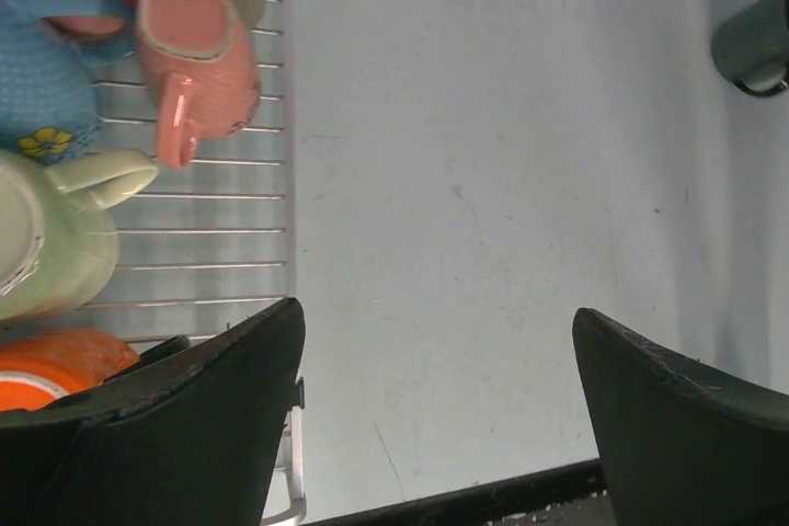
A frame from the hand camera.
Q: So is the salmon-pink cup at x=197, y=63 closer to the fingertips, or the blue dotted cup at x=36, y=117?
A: the salmon-pink cup
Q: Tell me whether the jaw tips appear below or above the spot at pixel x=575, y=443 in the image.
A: In the image, the jaw tips are above the spot at pixel x=575, y=443.
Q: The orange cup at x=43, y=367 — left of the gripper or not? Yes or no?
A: yes
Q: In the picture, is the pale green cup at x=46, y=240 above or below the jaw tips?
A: The pale green cup at x=46, y=240 appears above the jaw tips in the picture.
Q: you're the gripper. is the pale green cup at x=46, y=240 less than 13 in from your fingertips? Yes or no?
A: yes
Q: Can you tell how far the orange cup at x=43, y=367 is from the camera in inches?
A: 8.3 in or so.
